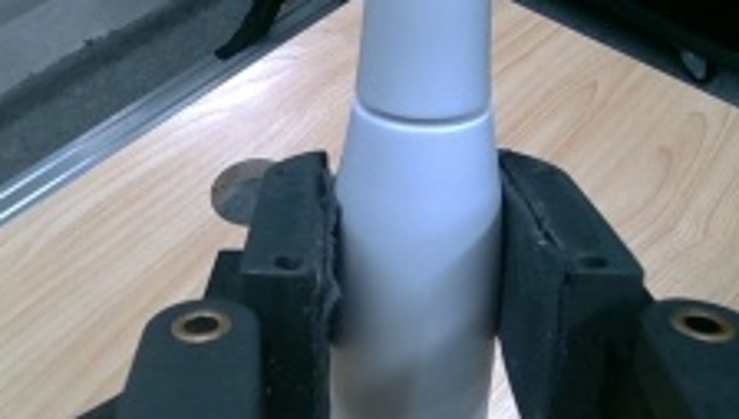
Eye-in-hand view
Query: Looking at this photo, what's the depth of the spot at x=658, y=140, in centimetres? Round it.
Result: The camera sees the spot at x=658, y=140 at a depth of 43 centimetres.
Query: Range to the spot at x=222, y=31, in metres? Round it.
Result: Measured from the camera, the spot at x=222, y=31 is 1.43 metres away.
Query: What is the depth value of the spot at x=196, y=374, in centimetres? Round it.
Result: The estimated depth of the spot at x=196, y=374 from the camera is 6 centimetres.
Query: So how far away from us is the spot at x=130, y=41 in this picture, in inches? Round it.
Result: In camera coordinates, the spot at x=130, y=41 has a depth of 55 inches.
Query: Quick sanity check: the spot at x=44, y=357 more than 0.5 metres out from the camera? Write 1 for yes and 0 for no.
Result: 0
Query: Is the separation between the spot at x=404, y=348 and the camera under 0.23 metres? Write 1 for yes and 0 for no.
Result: 1
